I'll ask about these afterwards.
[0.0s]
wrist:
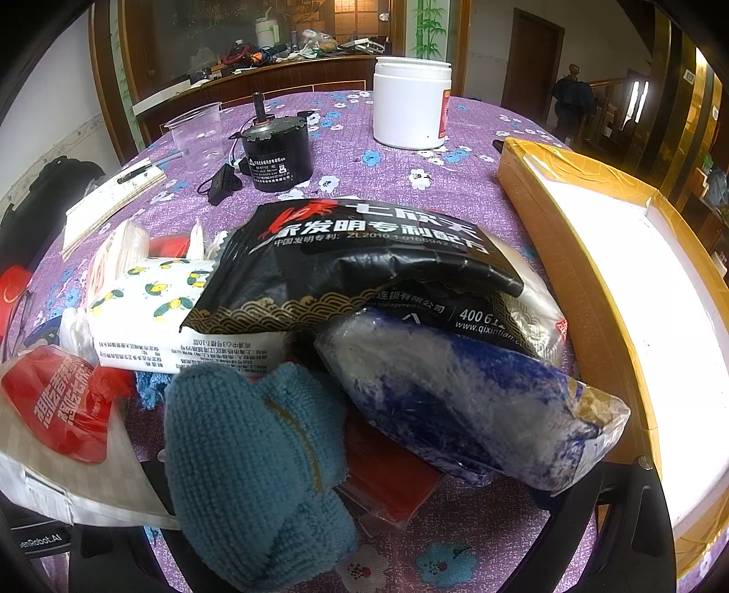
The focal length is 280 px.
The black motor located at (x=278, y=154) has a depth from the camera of 18.7 cm.
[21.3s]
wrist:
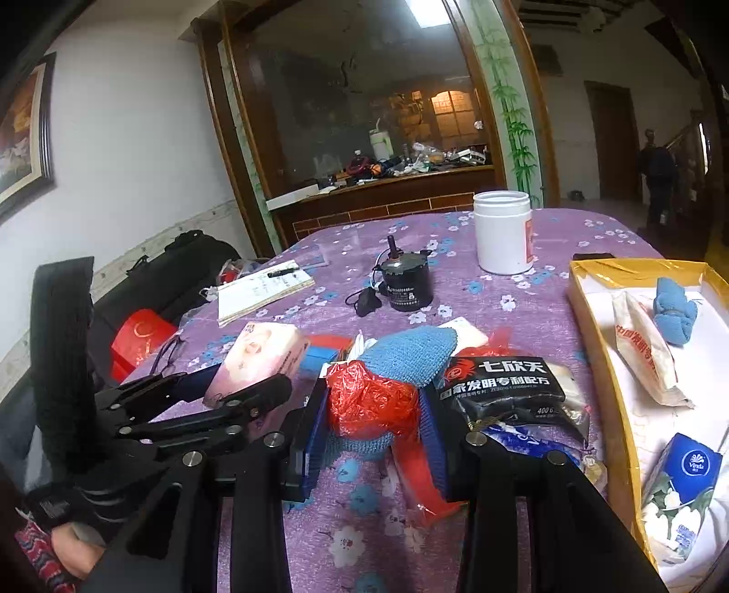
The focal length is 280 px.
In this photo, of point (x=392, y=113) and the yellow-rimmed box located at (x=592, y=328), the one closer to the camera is the yellow-rimmed box located at (x=592, y=328).
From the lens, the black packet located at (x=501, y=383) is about 14.5 cm away.
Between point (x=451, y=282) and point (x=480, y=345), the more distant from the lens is point (x=451, y=282).
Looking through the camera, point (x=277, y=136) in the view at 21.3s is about 139.5 cm away.
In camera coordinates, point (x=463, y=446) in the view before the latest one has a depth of 6.4 cm.
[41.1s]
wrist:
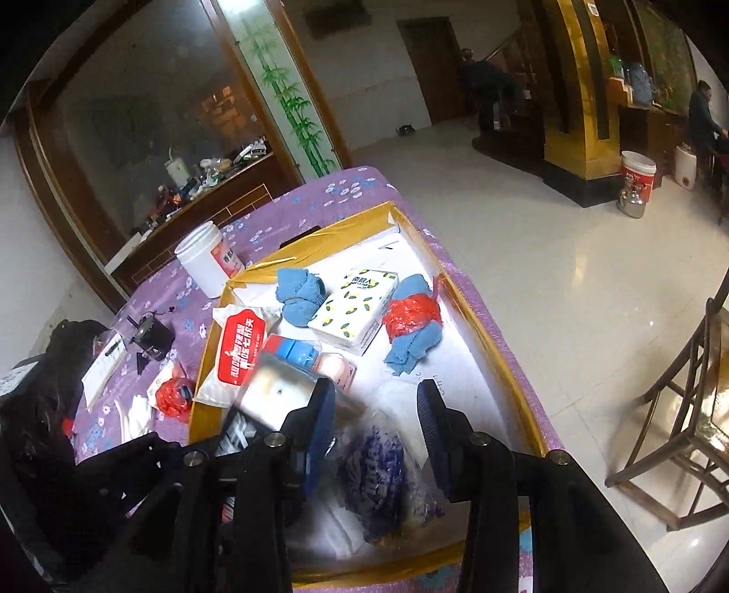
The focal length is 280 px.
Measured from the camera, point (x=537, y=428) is 10.3 cm away.
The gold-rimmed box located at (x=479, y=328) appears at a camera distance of 15.4 cm.
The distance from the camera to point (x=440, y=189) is 210.1 cm.
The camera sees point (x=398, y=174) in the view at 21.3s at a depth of 116.7 cm.
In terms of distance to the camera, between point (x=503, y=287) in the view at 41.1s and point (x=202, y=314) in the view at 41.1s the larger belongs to point (x=503, y=287) in the view at 41.1s.
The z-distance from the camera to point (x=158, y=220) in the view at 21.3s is 121.4 cm.
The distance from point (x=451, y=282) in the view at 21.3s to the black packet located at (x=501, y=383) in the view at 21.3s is 23.6 cm.
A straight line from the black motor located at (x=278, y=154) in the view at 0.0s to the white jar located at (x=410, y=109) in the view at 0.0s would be 14.6 cm long.
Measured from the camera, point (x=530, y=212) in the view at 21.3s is 31.8 cm away.
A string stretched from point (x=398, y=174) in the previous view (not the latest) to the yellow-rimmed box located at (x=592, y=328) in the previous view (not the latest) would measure 118.8 cm.
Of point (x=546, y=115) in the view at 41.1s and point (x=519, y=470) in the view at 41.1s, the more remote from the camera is point (x=546, y=115) in the view at 41.1s.
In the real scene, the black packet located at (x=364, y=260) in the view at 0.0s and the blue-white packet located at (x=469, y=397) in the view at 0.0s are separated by 4.2 cm, point to point.
